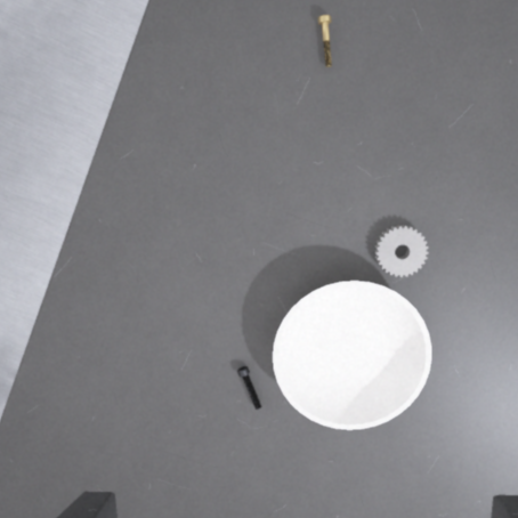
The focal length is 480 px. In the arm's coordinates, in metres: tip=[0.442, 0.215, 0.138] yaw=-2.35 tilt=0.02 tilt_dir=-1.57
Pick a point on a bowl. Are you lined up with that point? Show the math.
Bowl: at (351, 355)
Going straight down, the gripper lands at: (298, 273)
Offset right in the image: about 0.035 m
Offset up in the image: about -0.055 m
Image right, in the arm's axes = (cos(yaw), sin(yaw)) = (cos(-2.35), sin(-2.35)) = (-0.703, -0.711)
Image up, in the arm's axes = (-sin(yaw), cos(yaw)) = (0.711, -0.703)
Move = offset right * image right + offset up * image up = 0.035 * (-0.703, -0.711) + (-0.055) * (0.711, -0.703) = (-0.064, 0.014) m
Target = tip + move = (0.442, 0.215) + (-0.064, 0.014) = (0.378, 0.229) m
Length of the move = sqrt((-0.064)^2 + 0.014^2) = 0.066 m
Lined up (within 0.02 m)? 0.066 >= 0.02, so no
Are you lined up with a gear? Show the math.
Gear: at (406, 260)
Going straight down, the gripper lands at: (298, 273)
Offset right in the image: about 0.067 m
Offset up in the image: about 0.009 m
Image right, in the arm's axes = (cos(yaw), sin(yaw)) = (cos(-2.35), sin(-2.35)) = (-0.703, -0.711)
Image up, in the arm's axes = (-sin(yaw), cos(yaw)) = (0.711, -0.703)
Move = offset right * image right + offset up * image up = 0.067 * (-0.703, -0.711) + 0.009 * (0.711, -0.703) = (-0.041, -0.054) m
Target = tip + move = (0.442, 0.215) + (-0.041, -0.054) = (0.401, 0.161) m
Length of the move = sqrt((-0.041)^2 + (-0.054)^2) = 0.068 m
Lined up (within 0.02 m)? 0.068 >= 0.02, so no
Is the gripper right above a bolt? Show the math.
Bolt: at (249, 386)
Going straight down, the gripper lands at: (298, 273)
Offset right in the image: about -0.033 m
Offset up in the image: about -0.076 m
Image right, in the arm's axes = (cos(yaw), sin(yaw)) = (cos(-2.35), sin(-2.35)) = (-0.703, -0.711)
Image up, in the arm's axes = (-sin(yaw), cos(yaw)) = (0.711, -0.703)
Move = offset right * image right + offset up * image up = -0.033 * (-0.703, -0.711) + (-0.076) * (0.711, -0.703) = (-0.031, 0.077) m
Target = tip + move = (0.442, 0.215) + (-0.031, 0.077) = (0.411, 0.292) m
Length of the move = sqrt((-0.031)^2 + 0.077^2) = 0.083 m
Lined up (within 0.02 m)? 0.083 >= 0.02, so no
